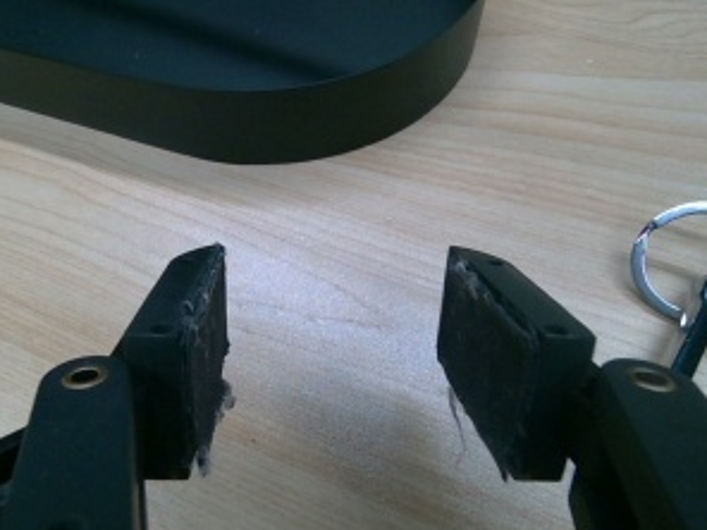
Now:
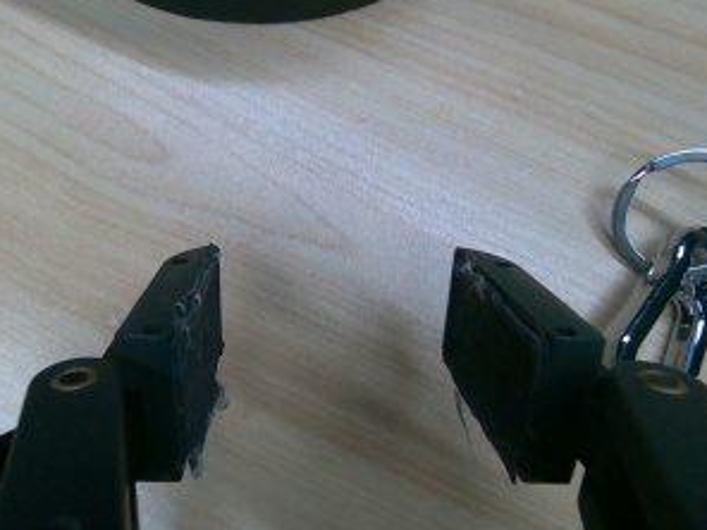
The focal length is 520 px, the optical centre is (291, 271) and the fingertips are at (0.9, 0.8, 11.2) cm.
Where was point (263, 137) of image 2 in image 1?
[305, 243]
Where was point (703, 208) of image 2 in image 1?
out of view
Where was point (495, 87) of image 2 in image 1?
[500, 185]
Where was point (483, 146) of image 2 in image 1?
[498, 231]
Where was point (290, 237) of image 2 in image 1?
[330, 319]
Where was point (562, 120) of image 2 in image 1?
[566, 203]
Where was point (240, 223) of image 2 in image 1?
[286, 310]
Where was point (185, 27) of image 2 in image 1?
[237, 171]
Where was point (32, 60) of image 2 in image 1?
[120, 207]
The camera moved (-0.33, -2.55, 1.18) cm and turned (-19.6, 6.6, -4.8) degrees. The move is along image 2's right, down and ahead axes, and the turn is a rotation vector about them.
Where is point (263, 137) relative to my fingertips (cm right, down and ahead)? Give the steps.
Match in image 1: (305, 243)
Lens distortion: small
Without the rotation = (305, 243) rotated by (19.6, -6.6, 4.8) degrees = (254, 52)
Shift in y = 52 - 137 = -85 px
Pixels from centre = 52 - 271 = -219 px
Depth = (focal length * move down - pixels from centre * move ahead) / shift = (520 * (-2.55) - (-219) * 1.18) / (-85) = (-1326 - (-258.42)) / (-85) = -1067.58 / (-85) = 12.6 cm
Right of the camera = (x - centre x) * depth / focal length = (263 - 291) * 12.6 / 520 = -0.7 cm
Down from the camera = (y - centre y) * depth / focal length = (137 - 271) * 12.6 / 520 = -3.2 cm
Offset = (right, down, depth) - fingertips = (-0.7, -3.2, 12.6) - (0.9, 0.8, 11.2) = (-1.6, -4.0, 1.4) cm
Between the fingers? no
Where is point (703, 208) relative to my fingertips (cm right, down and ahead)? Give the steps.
Match in image 1: out of view, so can't triangulate
Depth: about 12.9 cm
Right of the camera = (x - centre x) * depth / focal length = (703 - 291) * 12.9 / 520 = 10.2 cm
Down from the camera = (y - centre y) * depth / focal length = (208 - 271) * 12.9 / 520 = -1.6 cm
Offset = (right, down, depth) - fingertips = (10.2, -1.6, 12.9) - (0.9, 0.8, 11.2) = (9.3, -2.4, 1.7) cm
Between the fingers? no
